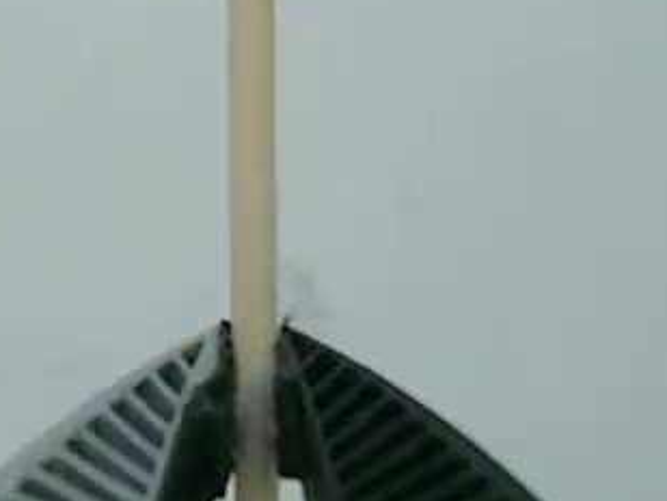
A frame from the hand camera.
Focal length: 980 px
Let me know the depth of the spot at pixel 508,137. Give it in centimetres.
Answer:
45.7 centimeters
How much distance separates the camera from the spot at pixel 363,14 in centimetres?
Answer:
44.3 centimeters
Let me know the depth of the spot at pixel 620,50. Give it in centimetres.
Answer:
45.6 centimeters
